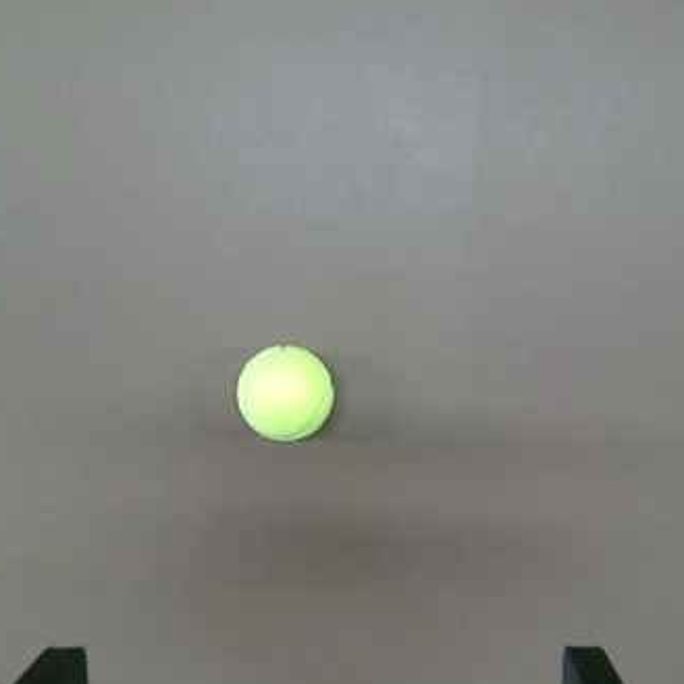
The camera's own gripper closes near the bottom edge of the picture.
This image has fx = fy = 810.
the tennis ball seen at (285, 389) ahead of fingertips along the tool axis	37 cm
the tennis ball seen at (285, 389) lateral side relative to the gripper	Left
